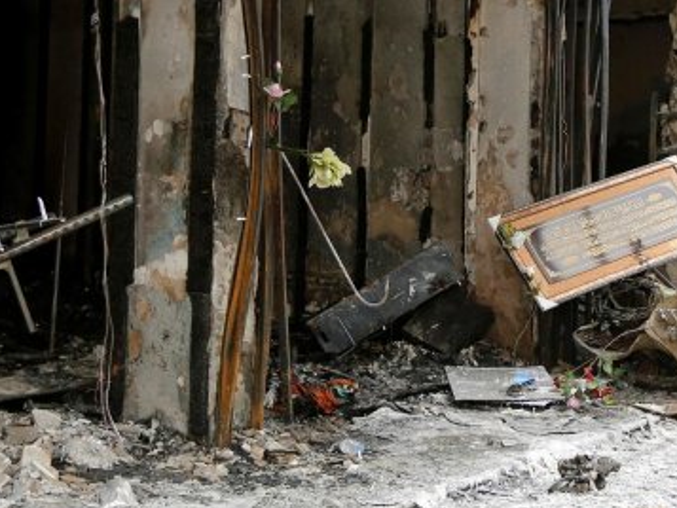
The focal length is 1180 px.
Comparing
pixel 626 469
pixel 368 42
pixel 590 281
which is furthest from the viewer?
pixel 368 42

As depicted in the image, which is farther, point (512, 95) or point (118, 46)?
point (512, 95)

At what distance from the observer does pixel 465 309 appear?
27.3 feet

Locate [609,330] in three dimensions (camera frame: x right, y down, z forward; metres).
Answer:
(2.02, 0.58, 8.67)

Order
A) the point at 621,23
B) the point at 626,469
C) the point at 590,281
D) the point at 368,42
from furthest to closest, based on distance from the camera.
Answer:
the point at 621,23, the point at 368,42, the point at 590,281, the point at 626,469

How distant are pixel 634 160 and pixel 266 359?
19.8 ft

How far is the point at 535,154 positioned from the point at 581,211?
0.74m

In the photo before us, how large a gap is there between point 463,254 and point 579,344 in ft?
3.55

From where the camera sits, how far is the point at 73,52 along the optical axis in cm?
1122

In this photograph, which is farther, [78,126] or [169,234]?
[78,126]

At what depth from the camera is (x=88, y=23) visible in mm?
11091

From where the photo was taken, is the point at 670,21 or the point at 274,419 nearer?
the point at 274,419

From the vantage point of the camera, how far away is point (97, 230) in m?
10.9

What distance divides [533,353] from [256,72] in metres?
3.26

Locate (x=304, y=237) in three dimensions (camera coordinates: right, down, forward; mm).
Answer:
(-251, -130, 9621)

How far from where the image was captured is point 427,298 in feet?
26.9

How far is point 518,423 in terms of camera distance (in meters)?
6.82

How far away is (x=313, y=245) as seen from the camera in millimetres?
9592

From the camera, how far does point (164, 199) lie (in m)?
6.04

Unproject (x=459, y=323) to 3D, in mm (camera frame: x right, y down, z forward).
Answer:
(851, 486, 8293)

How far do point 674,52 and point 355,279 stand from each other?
3.77 meters

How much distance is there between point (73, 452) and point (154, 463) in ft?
1.18

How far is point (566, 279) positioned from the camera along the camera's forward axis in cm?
753
